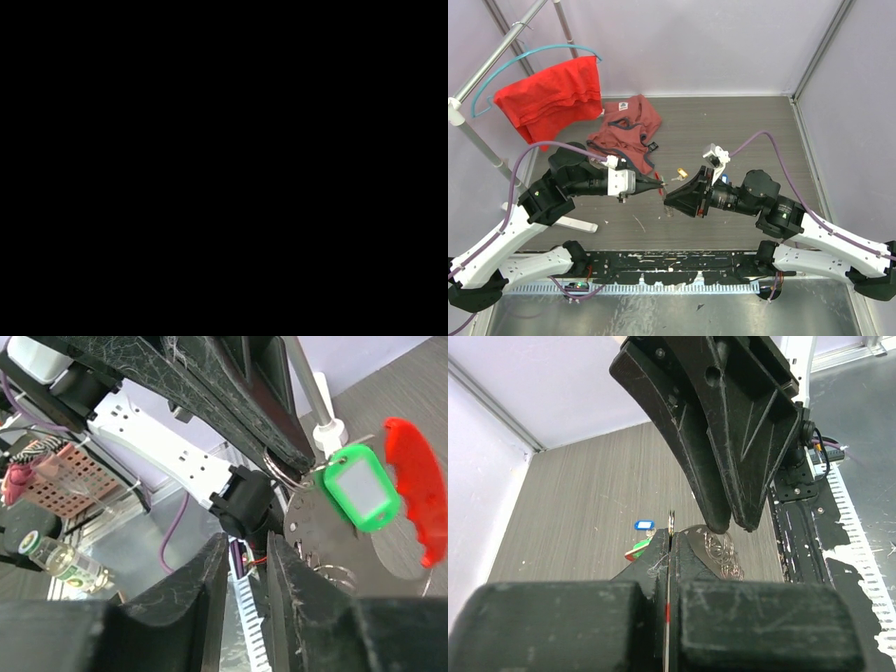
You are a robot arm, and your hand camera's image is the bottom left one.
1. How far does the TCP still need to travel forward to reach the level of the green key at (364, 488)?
Around 19 mm forward.
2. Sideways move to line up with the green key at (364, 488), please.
Looks like 48 mm to the right.
